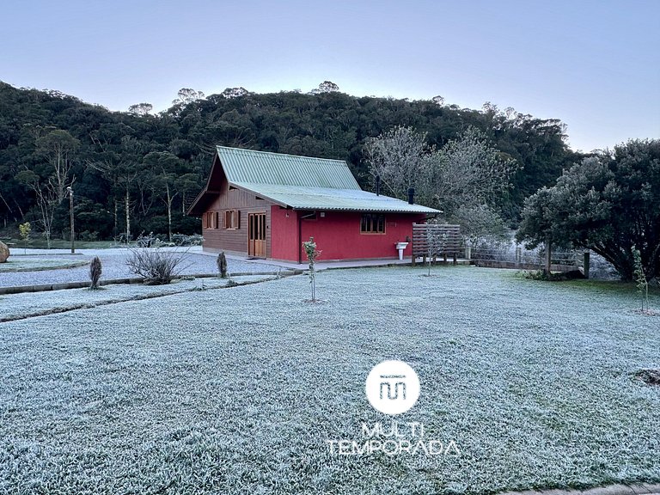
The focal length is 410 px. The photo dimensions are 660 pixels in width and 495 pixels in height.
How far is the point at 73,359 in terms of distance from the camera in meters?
3.77

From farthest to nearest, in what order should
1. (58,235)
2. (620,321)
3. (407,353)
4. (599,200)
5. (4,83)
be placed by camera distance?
1. (4,83)
2. (58,235)
3. (599,200)
4. (620,321)
5. (407,353)

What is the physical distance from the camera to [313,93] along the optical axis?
44656 mm

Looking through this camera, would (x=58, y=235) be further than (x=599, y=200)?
Yes

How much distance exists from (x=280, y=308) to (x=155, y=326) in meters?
1.86

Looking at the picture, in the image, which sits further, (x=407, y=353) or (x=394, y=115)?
(x=394, y=115)

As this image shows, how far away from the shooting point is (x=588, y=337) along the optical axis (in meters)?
4.69

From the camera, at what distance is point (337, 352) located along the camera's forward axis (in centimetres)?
401

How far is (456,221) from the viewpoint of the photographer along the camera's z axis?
19.0 meters

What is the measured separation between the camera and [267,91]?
44406 millimetres

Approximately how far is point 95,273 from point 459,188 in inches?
743

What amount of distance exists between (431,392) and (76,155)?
37715mm

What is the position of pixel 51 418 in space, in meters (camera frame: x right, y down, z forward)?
(-1.78, 1.09, 2.62)

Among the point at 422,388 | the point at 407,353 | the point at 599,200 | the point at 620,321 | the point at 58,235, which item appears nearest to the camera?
the point at 422,388

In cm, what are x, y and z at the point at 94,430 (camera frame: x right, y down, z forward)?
(-141, 110, 247)

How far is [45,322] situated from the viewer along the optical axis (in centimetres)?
522

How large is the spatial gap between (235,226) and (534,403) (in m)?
16.0

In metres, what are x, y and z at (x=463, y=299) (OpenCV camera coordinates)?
(2.33, 0.91, 7.15)

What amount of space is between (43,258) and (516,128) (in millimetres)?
38426

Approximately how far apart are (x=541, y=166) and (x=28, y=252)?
3621 centimetres

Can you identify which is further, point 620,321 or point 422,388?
point 620,321

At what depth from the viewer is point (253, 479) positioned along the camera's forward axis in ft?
6.63

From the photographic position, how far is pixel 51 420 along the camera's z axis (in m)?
2.59
